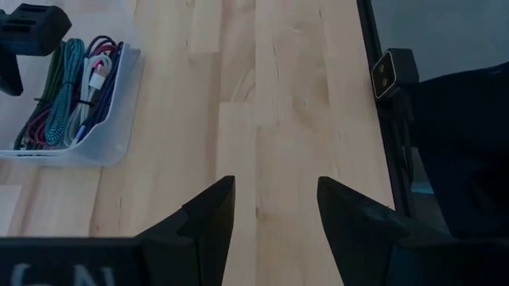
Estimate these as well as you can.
teleop check: sideways distance from claw to the tray located at [118, 127]? 18.5 cm to the left.
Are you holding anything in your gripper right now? No, the gripper's fingers are open with nothing between them.
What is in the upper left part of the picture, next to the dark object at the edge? It is a translucent plastic container holding bundled cables.
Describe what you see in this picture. Two dark gripper fingers reach over a light wooden surface, with a clear plastic bin of coiled cables at the upper left and dark objects along the right side.
fingertips to the tray located at [118, 127], forward component along the gripper's axis only? Approximately 21.3 cm.
